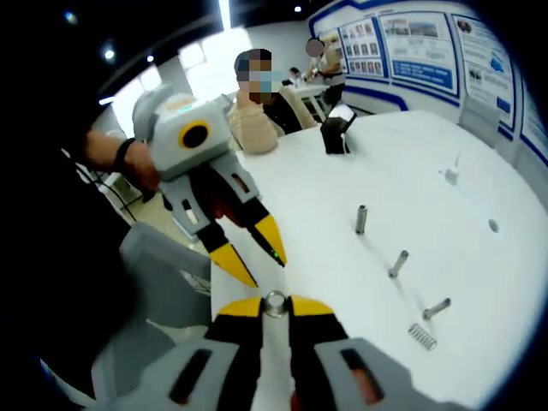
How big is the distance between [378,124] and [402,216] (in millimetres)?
505

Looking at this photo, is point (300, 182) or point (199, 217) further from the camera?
point (300, 182)

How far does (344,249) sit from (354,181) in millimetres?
181

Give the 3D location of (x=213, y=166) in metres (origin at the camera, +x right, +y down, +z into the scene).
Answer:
(-0.062, -0.044, 0.164)

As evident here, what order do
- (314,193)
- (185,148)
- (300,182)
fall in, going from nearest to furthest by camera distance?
(185,148), (314,193), (300,182)

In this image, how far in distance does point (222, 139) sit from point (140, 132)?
0.08 metres

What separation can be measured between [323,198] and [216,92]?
4.18 m

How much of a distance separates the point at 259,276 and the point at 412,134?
2.264ft

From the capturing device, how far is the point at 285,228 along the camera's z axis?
0.34m

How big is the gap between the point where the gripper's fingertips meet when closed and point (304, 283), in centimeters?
13.5

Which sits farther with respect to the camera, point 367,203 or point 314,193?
point 314,193

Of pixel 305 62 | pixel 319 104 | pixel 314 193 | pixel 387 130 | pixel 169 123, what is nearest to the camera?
pixel 169 123

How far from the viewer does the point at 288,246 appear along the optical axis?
0.30 meters

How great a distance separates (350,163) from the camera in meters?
0.43

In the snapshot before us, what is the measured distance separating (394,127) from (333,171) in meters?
0.42

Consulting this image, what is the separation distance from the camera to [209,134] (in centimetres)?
12.9

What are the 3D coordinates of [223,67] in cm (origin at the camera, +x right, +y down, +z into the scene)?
(-118.7, -318.8, 287.4)

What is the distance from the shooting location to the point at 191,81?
2.94 meters

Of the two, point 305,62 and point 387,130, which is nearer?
point 387,130

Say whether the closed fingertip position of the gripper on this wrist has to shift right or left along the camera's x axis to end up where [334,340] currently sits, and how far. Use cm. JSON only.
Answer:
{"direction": "right", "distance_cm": 1.9}

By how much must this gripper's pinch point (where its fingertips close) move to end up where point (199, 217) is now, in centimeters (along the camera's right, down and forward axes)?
(-7.1, -5.7, 2.0)

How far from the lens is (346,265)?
250 mm

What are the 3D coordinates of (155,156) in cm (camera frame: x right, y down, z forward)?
(-9.8, -4.5, 11.5)

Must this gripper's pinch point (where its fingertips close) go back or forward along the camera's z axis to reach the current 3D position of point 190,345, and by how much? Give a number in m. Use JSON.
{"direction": "back", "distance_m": 0.078}

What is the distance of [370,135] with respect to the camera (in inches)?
20.48

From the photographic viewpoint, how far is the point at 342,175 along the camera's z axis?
405mm

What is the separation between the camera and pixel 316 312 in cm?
7.8
